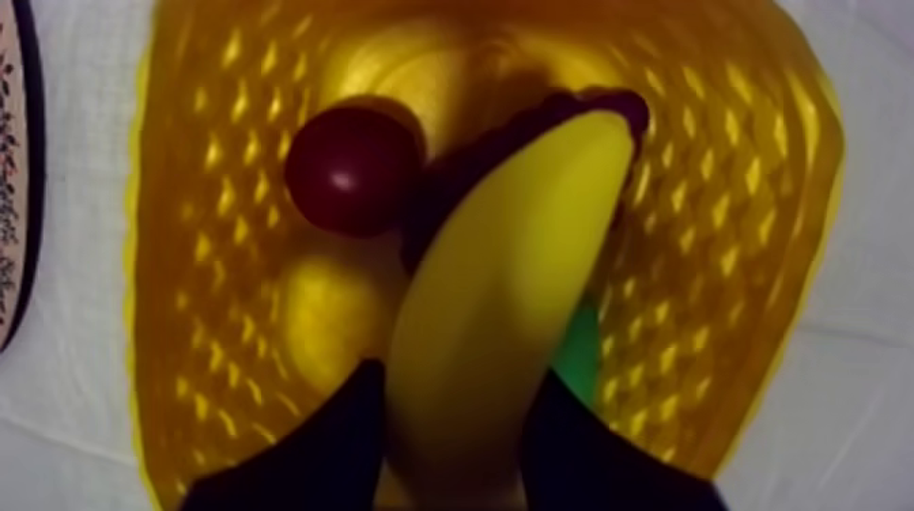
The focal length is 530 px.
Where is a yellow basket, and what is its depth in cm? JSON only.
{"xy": [264, 296], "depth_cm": 18.0}
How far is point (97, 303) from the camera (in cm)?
21.4
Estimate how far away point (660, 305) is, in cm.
19.3
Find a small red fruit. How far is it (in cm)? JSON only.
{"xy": [354, 162], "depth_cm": 16.1}
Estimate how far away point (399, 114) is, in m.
0.197
